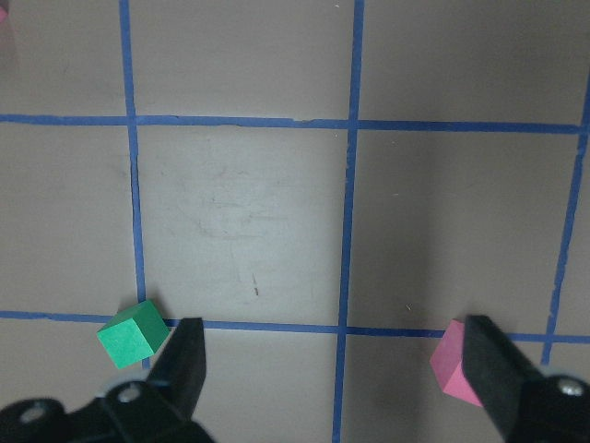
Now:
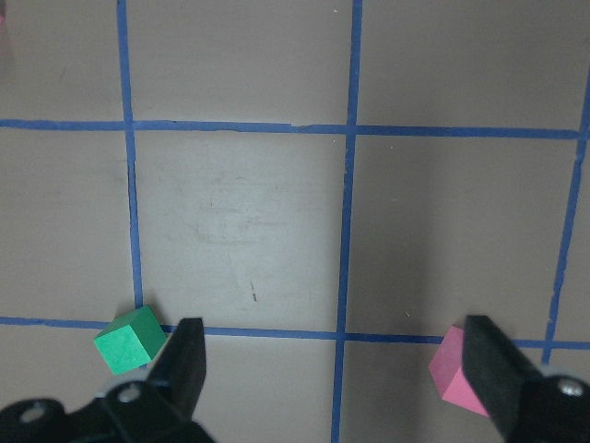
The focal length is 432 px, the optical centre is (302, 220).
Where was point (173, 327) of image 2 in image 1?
[176, 321]
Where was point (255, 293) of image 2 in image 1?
[257, 288]
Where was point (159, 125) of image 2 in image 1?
[161, 119]
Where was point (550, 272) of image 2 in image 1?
[551, 267]
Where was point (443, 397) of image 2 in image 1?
[445, 390]
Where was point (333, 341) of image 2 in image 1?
[334, 335]
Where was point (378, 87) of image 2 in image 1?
[380, 81]
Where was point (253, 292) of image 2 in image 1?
[255, 286]
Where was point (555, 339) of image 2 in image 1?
[556, 333]
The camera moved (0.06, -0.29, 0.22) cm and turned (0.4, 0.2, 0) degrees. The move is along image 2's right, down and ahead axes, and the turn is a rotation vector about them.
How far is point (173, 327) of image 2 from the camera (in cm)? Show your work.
Match in image 1: (176, 321)
Lens distortion: small
With the camera's turn undone = (176, 321) rotated by (-0.4, -0.2, 0) degrees = (174, 324)
Disparity in y = 324 - 327 = -3 px, too small to triangulate
Depth by eye ~ 51.3 cm
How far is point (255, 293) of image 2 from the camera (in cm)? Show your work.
Match in image 1: (257, 288)
Lens distortion: small
With the camera's turn undone = (257, 288) rotated by (-0.4, -0.2, 0) degrees = (255, 291)
Disparity in y = 291 - 293 = -2 px, too small to triangulate
Depth by eye ~ 49.9 cm
